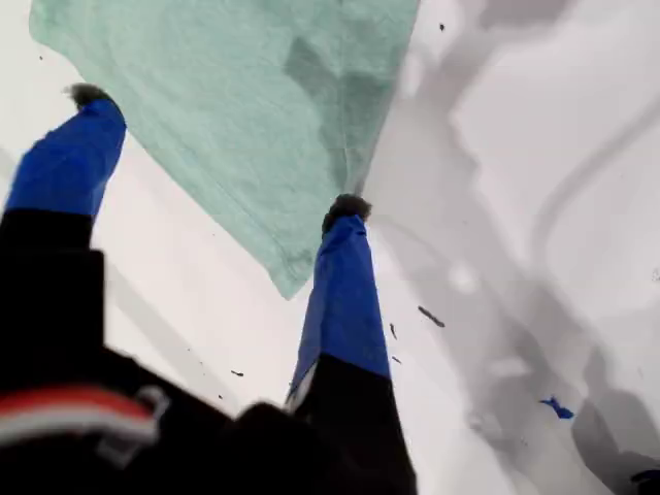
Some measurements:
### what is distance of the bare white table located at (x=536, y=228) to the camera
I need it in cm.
Maybe 21.5 cm.

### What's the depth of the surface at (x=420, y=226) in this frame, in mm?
239 mm from the camera.

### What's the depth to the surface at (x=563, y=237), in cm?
21.1 cm, roughly.

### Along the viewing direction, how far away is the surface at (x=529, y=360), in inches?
Somewhere near 9.2 in.

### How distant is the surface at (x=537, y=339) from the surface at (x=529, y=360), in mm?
12 mm

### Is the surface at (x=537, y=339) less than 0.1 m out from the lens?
Nope

